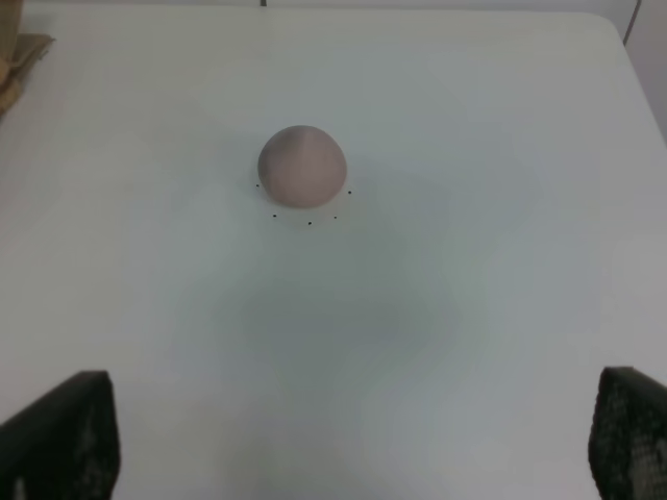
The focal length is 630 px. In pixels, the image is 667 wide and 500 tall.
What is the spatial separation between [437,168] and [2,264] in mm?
348

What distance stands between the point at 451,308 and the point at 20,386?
0.289 meters

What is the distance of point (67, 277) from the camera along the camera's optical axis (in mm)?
458

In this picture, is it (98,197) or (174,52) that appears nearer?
(98,197)

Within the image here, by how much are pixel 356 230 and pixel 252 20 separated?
31.6cm

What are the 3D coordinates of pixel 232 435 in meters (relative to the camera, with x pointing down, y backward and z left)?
(0.112, -0.387, 0.062)

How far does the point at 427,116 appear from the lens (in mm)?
593

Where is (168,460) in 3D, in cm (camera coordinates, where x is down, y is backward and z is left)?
(12.3, -37.6, 9.8)

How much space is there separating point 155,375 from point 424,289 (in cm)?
19.5

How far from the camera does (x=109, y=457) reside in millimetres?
126

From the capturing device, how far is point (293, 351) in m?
0.425

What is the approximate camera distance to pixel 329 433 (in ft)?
1.279

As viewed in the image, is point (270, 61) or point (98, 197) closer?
point (98, 197)

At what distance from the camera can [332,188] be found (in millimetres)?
490

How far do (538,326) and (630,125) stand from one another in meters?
0.261

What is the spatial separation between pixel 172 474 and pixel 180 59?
41.8 centimetres

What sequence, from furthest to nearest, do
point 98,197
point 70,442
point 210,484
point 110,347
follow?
point 98,197 > point 110,347 > point 210,484 > point 70,442

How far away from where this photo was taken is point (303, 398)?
0.404 m

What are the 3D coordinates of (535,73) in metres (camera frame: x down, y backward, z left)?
(-0.179, -0.643, -0.200)

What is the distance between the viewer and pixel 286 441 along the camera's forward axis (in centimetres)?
38.6

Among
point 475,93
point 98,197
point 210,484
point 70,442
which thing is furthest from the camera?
point 475,93

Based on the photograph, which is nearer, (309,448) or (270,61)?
(309,448)

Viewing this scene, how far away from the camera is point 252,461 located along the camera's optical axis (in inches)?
14.83
